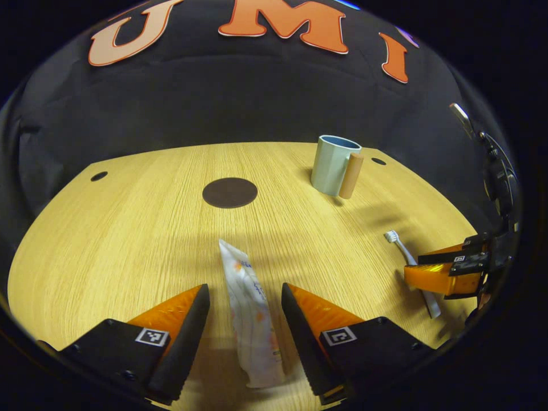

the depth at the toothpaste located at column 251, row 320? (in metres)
0.133 metres
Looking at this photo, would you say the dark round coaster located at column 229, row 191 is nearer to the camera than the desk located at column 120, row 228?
no
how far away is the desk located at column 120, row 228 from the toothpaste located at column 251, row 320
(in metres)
0.247 metres
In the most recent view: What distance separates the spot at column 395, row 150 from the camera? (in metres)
0.667 metres
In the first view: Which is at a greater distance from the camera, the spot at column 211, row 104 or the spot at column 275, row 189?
the spot at column 211, row 104
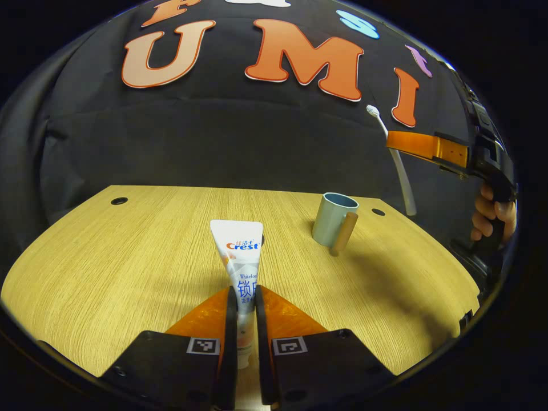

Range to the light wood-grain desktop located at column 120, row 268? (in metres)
0.208 metres
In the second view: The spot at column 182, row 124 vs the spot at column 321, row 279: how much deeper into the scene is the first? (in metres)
0.162 metres
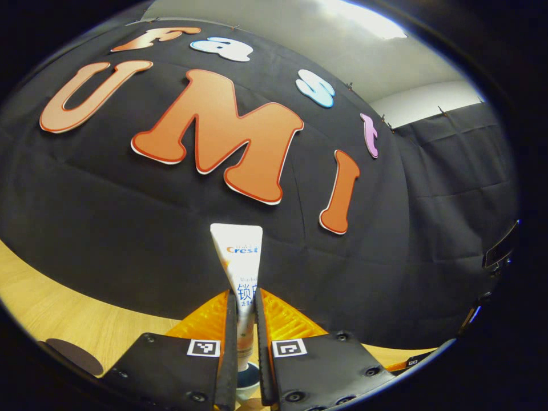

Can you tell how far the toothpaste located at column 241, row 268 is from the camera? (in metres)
0.127 metres
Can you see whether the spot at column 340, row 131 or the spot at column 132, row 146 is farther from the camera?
the spot at column 340, row 131
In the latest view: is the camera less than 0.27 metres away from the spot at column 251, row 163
no
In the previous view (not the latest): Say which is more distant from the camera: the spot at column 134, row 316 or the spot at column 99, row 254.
the spot at column 99, row 254
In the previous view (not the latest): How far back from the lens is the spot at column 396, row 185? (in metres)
0.706 metres
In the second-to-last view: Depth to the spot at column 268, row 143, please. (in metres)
0.537 metres
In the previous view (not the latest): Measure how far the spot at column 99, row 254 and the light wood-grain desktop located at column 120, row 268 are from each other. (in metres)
0.074 metres
